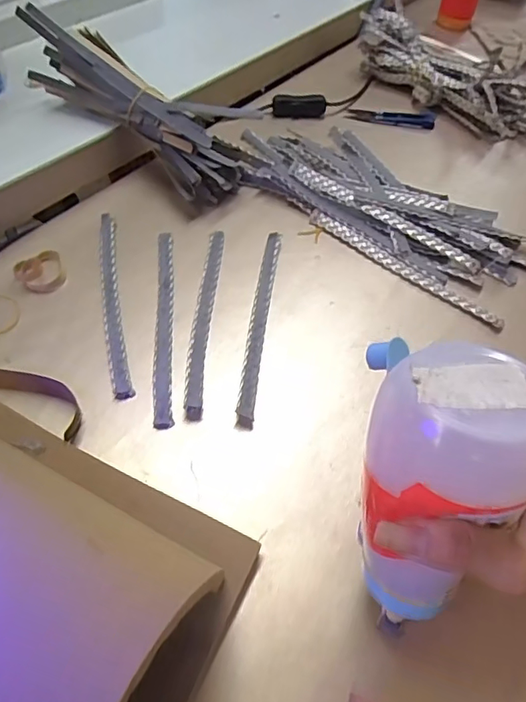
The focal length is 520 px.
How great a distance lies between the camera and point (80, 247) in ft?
1.457

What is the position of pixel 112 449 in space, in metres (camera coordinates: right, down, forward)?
(-0.097, 0.064, 0.330)

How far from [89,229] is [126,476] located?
243mm

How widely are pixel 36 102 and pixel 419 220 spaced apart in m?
0.399

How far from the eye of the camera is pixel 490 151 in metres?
0.584

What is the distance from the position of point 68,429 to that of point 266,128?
408 mm

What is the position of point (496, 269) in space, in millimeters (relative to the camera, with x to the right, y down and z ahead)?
(202, -70, 454)

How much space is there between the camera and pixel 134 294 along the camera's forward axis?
418 mm

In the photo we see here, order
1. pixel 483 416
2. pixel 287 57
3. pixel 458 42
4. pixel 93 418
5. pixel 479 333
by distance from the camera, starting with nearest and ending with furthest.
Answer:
pixel 483 416 → pixel 93 418 → pixel 479 333 → pixel 287 57 → pixel 458 42

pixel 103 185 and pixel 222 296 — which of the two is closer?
pixel 222 296

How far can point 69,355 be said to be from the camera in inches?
14.71

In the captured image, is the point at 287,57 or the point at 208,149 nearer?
the point at 208,149

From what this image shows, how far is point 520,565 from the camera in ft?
0.694

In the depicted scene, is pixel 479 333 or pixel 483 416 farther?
pixel 479 333

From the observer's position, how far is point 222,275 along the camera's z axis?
1.435 feet

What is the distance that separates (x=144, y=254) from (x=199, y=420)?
0.565 ft

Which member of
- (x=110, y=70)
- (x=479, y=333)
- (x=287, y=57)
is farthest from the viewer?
(x=287, y=57)

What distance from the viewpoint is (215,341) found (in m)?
0.389

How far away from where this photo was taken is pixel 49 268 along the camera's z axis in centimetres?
42.1

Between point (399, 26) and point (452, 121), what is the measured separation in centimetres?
13.4

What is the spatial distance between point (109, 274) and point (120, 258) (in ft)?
0.078

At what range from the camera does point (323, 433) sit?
35.2 centimetres

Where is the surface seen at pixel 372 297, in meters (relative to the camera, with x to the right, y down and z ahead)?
(0.090, -0.044, 0.431)
